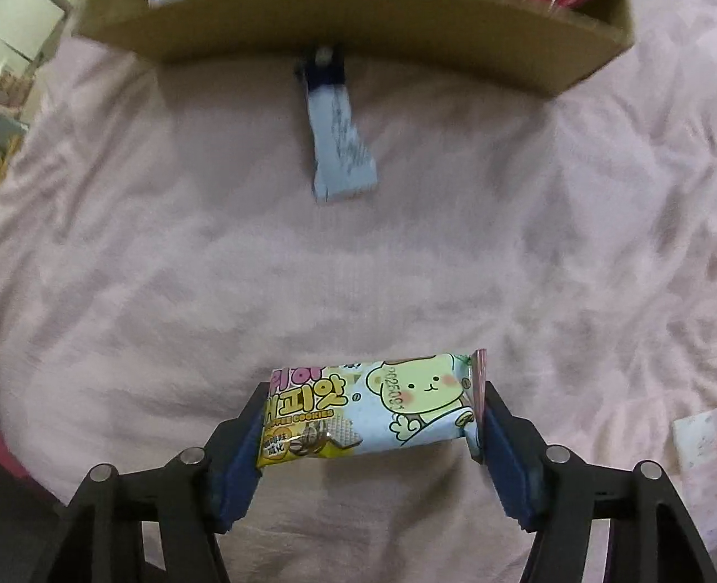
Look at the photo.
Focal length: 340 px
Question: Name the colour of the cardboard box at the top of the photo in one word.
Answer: Brown

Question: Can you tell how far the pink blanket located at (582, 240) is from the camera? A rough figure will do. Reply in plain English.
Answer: The distance between the lens and the pink blanket located at (582, 240) is 13 centimetres.

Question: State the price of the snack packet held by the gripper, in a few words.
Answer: Can't tell from the photo.

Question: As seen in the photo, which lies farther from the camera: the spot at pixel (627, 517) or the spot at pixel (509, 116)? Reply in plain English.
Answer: Between the spot at pixel (627, 517) and the spot at pixel (509, 116), the object deeper in the scene is the spot at pixel (509, 116).

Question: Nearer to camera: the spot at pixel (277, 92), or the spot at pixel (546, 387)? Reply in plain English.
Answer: Weighing the spot at pixel (277, 92) against the spot at pixel (546, 387) for camera distance, the nearer is the spot at pixel (546, 387).

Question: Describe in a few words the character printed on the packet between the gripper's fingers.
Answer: A cartoon character with pink cheeks

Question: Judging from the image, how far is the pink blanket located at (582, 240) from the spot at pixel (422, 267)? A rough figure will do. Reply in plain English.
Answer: Straight-line distance, the pink blanket located at (582, 240) to the spot at pixel (422, 267): 8 centimetres.

